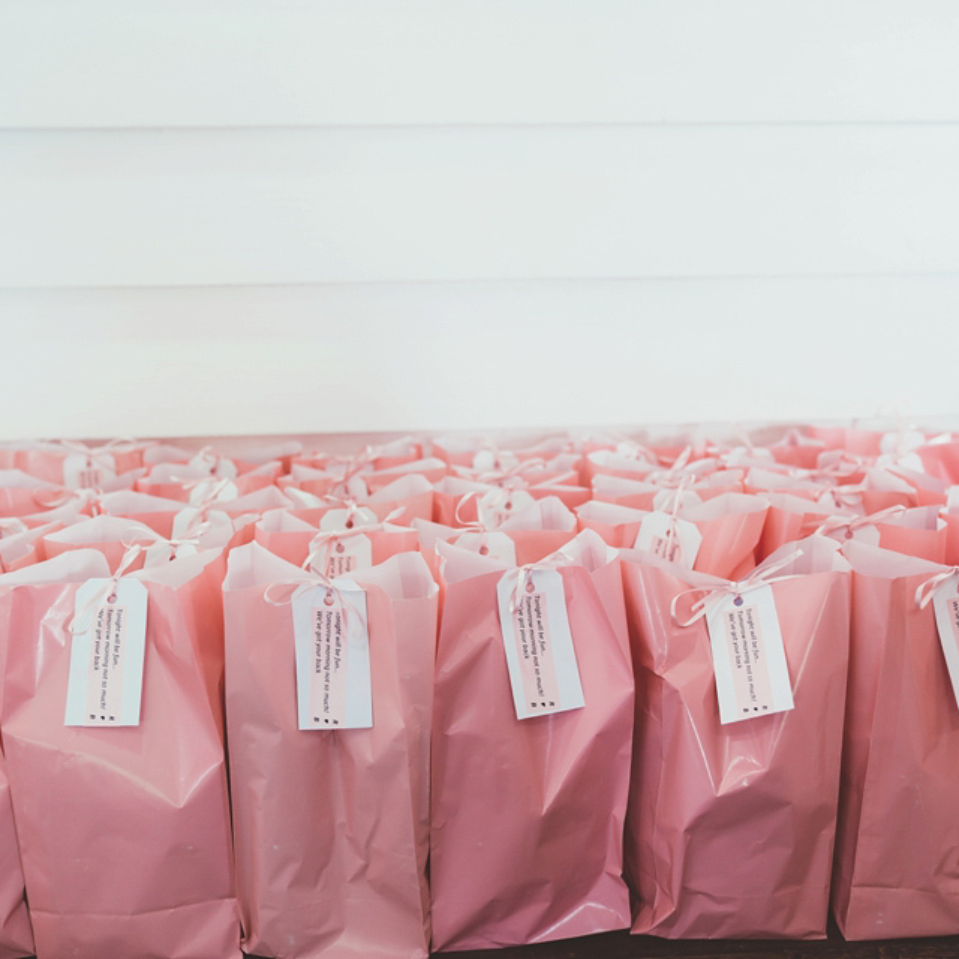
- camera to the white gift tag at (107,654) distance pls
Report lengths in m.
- 0.544 m
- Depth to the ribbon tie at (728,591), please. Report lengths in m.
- 0.556 m
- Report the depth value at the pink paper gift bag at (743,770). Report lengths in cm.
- 56.0 cm
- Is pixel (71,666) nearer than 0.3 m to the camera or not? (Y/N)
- N
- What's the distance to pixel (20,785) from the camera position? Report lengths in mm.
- 552 mm
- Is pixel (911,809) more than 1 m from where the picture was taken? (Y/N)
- N
